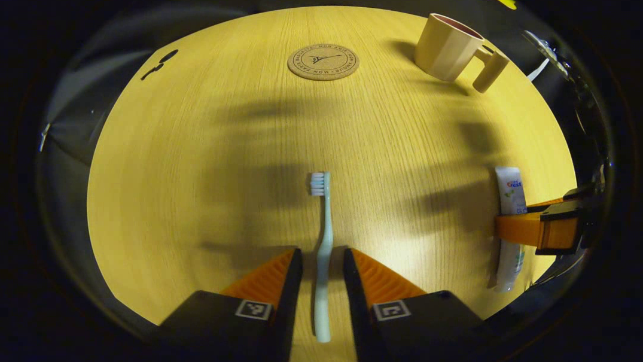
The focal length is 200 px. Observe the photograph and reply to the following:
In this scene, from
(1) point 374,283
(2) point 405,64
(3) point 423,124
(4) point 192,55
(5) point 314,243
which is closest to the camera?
(1) point 374,283

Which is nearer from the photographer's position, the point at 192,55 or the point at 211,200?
the point at 211,200

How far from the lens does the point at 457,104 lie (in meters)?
0.191

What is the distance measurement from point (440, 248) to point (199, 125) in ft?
1.013

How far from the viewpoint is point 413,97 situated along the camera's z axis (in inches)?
7.71

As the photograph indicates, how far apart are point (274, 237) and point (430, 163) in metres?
0.170

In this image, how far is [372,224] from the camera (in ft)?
0.514

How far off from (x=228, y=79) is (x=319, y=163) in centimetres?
20.1

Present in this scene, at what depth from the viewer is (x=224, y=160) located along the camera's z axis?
0.588ft

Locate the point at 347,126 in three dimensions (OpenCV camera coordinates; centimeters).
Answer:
(2.6, -6.3, 18.6)

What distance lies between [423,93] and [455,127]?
0.211 feet

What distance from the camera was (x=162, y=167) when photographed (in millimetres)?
178

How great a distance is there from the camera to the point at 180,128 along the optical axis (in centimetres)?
19.3

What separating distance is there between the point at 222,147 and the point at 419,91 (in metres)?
0.251

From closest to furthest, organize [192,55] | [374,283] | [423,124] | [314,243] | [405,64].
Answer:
[374,283], [314,243], [423,124], [405,64], [192,55]

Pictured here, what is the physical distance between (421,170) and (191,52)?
482mm

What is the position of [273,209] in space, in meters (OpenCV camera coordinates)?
(-0.042, 0.029, 0.164)

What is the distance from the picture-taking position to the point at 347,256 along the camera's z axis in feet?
0.431

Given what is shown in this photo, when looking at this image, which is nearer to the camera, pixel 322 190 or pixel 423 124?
pixel 322 190

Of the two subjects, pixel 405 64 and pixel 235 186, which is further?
pixel 405 64

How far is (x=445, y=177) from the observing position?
166 millimetres

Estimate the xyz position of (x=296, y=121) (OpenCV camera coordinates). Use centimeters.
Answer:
(-2.6, -7.1, 18.9)

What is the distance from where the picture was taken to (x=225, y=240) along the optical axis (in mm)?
157
